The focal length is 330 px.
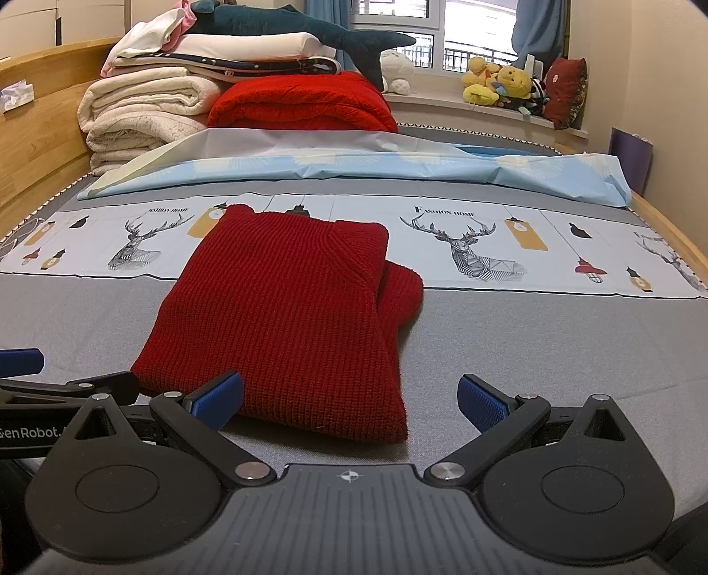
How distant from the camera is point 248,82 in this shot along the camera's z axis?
2.611 feet

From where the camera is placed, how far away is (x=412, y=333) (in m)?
0.364

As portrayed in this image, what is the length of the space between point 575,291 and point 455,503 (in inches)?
19.53

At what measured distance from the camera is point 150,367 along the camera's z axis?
24.9cm

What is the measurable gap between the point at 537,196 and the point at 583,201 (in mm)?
162

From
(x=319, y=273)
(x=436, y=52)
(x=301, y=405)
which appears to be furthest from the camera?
(x=436, y=52)

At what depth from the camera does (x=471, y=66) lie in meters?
1.173

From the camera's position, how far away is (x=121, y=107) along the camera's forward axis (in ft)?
2.518

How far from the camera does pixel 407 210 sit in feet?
2.000

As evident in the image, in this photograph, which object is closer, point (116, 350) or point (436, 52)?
point (116, 350)

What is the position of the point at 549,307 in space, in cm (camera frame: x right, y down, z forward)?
(27.1, 1.2, 39.5)

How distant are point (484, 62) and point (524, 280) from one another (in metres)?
1.305

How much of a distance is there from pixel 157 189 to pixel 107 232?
227 millimetres

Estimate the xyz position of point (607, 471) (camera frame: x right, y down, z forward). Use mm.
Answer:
(53, 36, 46)

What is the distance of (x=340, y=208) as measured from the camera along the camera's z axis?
2.020 ft

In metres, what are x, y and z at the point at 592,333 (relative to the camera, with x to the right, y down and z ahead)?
(0.320, 0.047, 0.352)

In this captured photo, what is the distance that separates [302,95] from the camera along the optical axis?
752 mm

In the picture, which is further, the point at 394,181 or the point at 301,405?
the point at 394,181

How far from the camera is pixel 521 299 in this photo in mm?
410

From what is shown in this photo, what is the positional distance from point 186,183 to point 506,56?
1.979m

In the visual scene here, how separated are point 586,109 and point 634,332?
4.106ft

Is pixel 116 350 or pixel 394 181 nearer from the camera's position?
pixel 116 350

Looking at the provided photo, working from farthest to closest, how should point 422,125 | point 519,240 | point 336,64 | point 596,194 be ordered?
point 422,125 > point 336,64 > point 596,194 > point 519,240
